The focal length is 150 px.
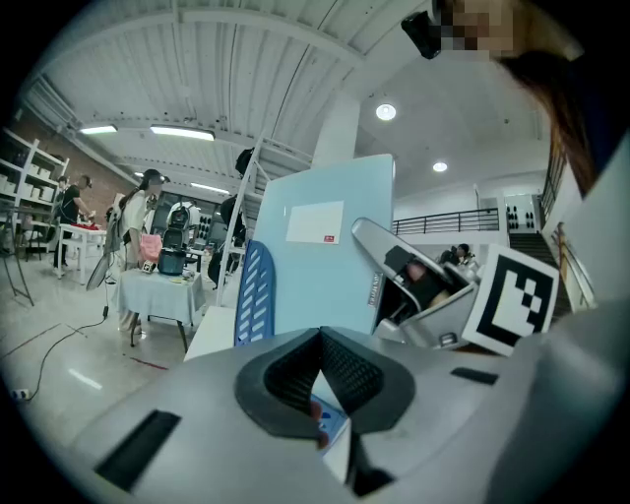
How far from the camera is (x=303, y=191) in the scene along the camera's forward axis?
0.724 ft

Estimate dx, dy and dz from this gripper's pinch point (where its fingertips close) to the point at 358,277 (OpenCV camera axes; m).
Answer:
(0.037, -0.029, 0.046)

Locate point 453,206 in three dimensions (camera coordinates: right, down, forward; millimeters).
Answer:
(5539, -1967, 4659)

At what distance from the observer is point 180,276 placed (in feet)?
3.441

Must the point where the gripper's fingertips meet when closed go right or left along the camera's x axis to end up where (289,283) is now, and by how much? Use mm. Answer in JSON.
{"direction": "left", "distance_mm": 48}

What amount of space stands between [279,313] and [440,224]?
7131 mm

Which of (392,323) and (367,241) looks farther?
(367,241)

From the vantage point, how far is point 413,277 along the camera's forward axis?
0.106 metres

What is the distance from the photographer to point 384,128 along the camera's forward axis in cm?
404.7

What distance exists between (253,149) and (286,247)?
1199 millimetres

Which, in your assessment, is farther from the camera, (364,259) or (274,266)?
(274,266)

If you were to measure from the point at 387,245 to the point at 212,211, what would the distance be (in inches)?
256.70

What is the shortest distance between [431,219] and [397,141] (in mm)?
3487

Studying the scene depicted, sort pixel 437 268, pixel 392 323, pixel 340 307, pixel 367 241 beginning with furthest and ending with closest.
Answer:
pixel 340 307, pixel 367 241, pixel 392 323, pixel 437 268

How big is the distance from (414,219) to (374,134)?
157.67 inches

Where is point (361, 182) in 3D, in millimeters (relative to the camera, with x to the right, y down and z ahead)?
(54, -88, 168)

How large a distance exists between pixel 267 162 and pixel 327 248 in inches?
58.11

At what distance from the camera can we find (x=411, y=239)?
19.516ft

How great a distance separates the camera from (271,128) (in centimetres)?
187.9

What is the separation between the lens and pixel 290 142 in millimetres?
2182

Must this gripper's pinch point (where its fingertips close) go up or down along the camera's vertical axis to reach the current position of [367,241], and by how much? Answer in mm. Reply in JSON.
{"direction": "up", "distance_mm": 66}

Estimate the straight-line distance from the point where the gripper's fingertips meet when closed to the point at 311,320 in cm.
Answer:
7.9

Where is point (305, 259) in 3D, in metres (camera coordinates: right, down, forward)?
(-0.016, 0.007, 0.200)

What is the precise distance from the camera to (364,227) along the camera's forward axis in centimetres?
14.6

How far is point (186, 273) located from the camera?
1.165 meters

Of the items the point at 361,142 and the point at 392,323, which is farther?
the point at 361,142

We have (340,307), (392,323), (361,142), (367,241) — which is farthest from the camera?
(361,142)
